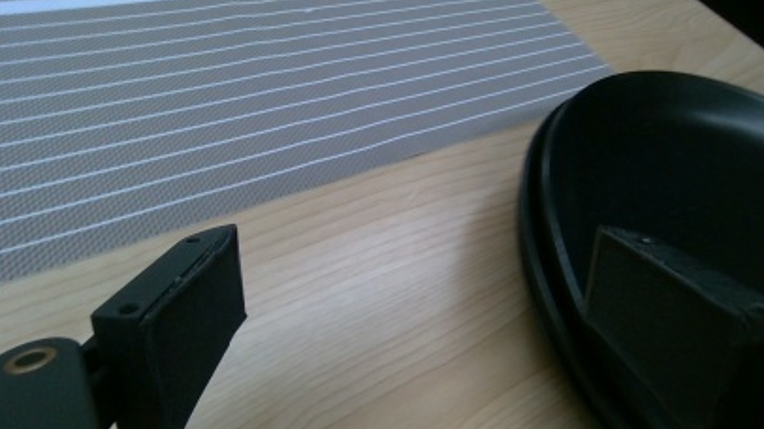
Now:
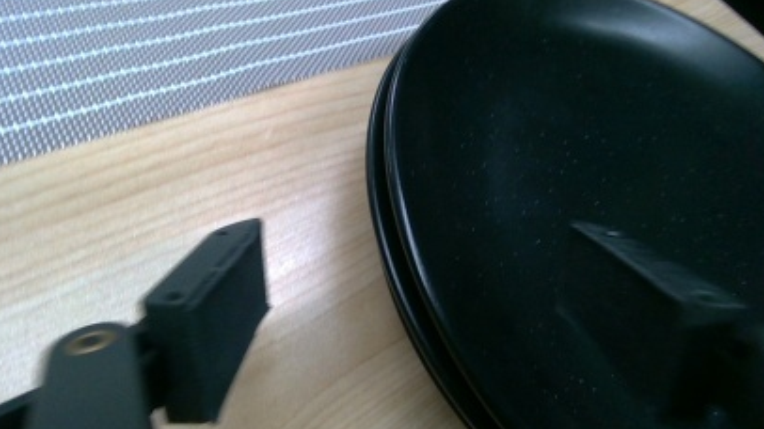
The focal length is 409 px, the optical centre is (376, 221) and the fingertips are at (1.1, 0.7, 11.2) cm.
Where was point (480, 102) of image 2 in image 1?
[595, 174]
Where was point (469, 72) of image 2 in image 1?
[586, 150]
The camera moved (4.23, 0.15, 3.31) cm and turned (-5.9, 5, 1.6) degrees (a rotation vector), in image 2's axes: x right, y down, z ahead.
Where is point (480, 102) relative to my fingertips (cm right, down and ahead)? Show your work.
Same point in image 1: (595, 174)
Lens distortion: small
Without the rotation = (595, 174) rotated by (5.9, -5, -1.6) degrees = (552, 128)
Disparity in x = 552 - 480 = 72 px
Pixels from centre = 552 - 376 = 176 px
Depth = (focal length * move right - pixels from centre * move ahead) / disparity = (409 * 4.23 - 176 * 3.31) / 72 = (1730.07 - 582.56) / 72 = 1147.51 / 72 = 15.9 cm
Right of the camera = (x - centre x) * depth / focal length = (480 - 376) * 15.9 / 409 = 4.0 cm
Down from the camera = (y - centre y) * depth / focal length = (102 - 221) * 15.9 / 409 = -4.6 cm
Offset = (right, down, depth) - fingertips = (4.0, -4.6, 15.9) - (1.1, 0.7, 11.2) = (2.9, -5.3, 4.7) cm
Between the fingers? no
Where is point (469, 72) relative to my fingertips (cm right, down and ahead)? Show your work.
Same point in image 1: (586, 150)
Lens distortion: small
Without the rotation = (586, 150) rotated by (5.9, -5, -1.6) degrees = (544, 104)
Disparity in x = 544 - 469 = 75 px
Pixels from centre = 544 - 376 = 168 px
Depth = (focal length * move right - pixels from centre * move ahead) / disparity = (409 * 4.23 - 168 * 3.31) / 75 = (1730.07 - 556.08) / 75 = 1173.99 / 75 = 15.7 cm
Right of the camera = (x - centre x) * depth / focal length = (469 - 376) * 15.7 / 409 = 3.6 cm
Down from the camera = (y - centre y) * depth / focal length = (72 - 221) * 15.7 / 409 = -5.7 cm
Offset = (right, down, depth) - fingertips = (3.6, -5.7, 15.7) - (1.1, 0.7, 11.2) = (2.5, -6.4, 4.5) cm
Between the fingers? no
